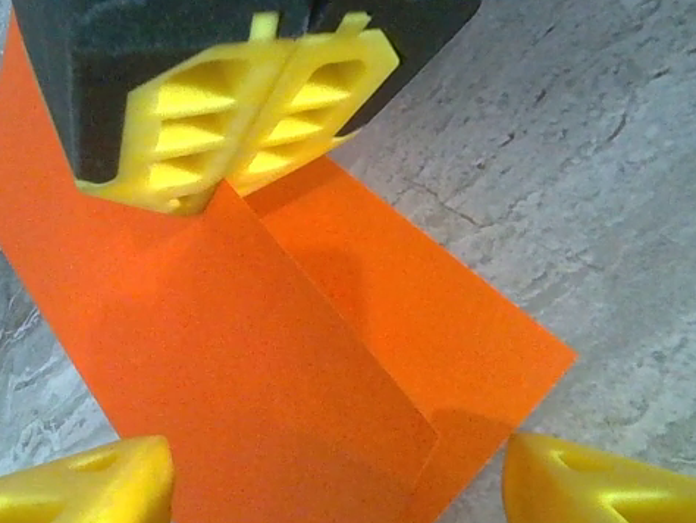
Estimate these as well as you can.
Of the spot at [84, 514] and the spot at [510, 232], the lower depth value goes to the spot at [84, 514].
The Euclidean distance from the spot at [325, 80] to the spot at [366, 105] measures 12 mm.
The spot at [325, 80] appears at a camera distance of 83 mm.
